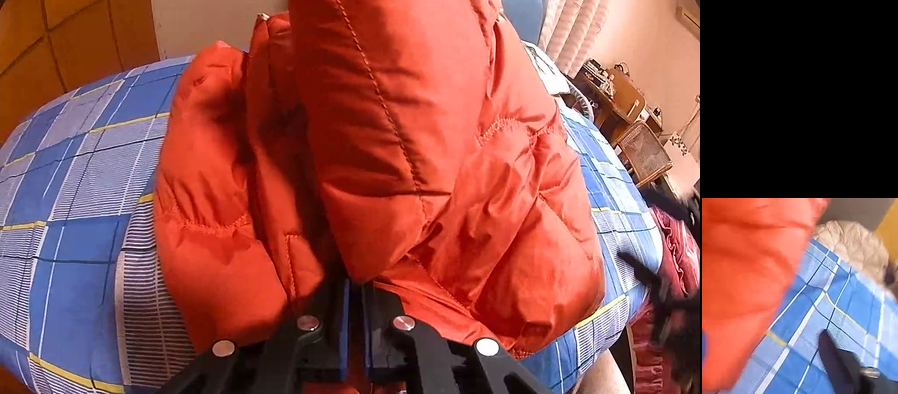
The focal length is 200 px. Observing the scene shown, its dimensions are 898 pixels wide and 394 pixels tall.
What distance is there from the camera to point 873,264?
0.997 metres

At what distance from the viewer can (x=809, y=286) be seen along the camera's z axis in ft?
1.412

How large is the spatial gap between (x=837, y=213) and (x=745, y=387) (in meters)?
1.054

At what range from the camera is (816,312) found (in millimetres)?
390

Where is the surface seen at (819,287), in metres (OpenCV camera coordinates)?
(0.044, -0.019, 0.449)

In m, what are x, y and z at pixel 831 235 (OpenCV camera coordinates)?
(0.149, -0.273, 0.902)

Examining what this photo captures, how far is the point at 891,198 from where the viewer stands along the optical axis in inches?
38.60

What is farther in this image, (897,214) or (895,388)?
(897,214)

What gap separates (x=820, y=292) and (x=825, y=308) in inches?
1.61

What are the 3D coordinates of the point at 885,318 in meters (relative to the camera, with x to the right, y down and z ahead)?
(0.240, 0.065, 0.534)

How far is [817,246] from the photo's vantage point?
578 millimetres

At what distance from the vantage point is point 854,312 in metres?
0.466

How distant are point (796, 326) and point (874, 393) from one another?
10.55 inches

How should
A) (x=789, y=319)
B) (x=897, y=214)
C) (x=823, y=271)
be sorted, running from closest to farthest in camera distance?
(x=789, y=319), (x=823, y=271), (x=897, y=214)

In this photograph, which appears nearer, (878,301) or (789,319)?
(789,319)

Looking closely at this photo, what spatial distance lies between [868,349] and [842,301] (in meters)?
0.126

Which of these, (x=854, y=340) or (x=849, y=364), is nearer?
(x=849, y=364)

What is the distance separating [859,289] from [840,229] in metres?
0.465

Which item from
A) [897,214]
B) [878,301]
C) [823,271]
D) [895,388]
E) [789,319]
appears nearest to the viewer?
[895,388]

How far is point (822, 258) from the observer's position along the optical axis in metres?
0.544

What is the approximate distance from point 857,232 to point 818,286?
0.620m

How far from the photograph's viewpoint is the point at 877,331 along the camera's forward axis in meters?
0.472

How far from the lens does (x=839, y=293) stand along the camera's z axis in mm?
478
